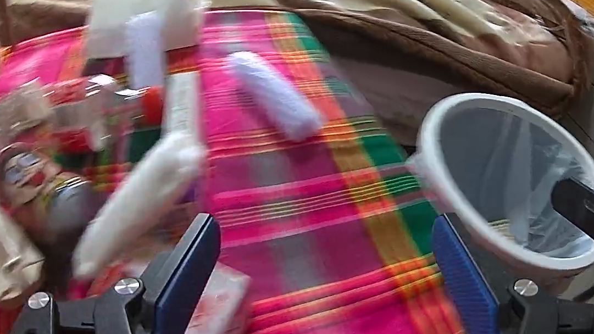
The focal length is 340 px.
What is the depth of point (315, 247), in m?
0.207
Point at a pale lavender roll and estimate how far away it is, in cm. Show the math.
Location: (275, 96)
Edge pixels: (259, 108), (287, 80)
Size in the image = √((287 − 259)² + (108 − 80)²) = 40 px
True size ≈ 3.3 cm
Depth = focal length × true size ÷ size in the image = 340 × 3.3 ÷ 40 = 28.1 cm
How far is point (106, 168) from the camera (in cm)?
22.1
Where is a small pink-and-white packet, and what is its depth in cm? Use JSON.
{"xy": [215, 316], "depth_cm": 13.1}
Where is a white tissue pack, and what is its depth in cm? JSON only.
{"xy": [143, 14], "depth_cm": 29.7}
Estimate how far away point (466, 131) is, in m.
0.379
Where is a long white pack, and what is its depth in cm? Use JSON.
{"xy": [138, 190], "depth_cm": 14.7}
